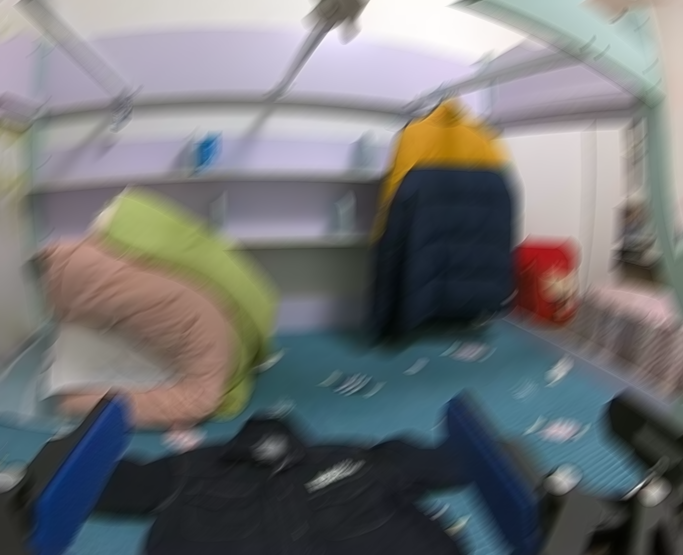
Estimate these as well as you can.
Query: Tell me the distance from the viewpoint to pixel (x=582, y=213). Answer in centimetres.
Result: It's 199 cm away.
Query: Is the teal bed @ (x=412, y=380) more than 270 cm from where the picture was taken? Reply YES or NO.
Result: NO
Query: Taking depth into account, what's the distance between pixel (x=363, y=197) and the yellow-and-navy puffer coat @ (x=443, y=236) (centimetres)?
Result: That's roughly 37 cm.
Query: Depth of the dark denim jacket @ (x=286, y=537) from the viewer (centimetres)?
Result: That's 54 cm.
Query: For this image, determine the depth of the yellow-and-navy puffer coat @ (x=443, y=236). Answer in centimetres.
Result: That's 132 cm.
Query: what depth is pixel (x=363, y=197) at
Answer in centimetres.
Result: Its depth is about 150 cm.
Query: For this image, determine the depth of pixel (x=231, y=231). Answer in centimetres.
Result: About 139 cm.
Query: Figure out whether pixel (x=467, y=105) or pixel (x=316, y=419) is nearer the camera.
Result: Pixel (x=316, y=419).
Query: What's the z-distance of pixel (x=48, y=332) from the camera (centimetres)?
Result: 112 cm or so.
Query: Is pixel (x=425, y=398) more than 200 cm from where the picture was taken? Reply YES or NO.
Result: NO
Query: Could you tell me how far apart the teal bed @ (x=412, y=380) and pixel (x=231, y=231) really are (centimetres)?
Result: Roughly 83 cm.
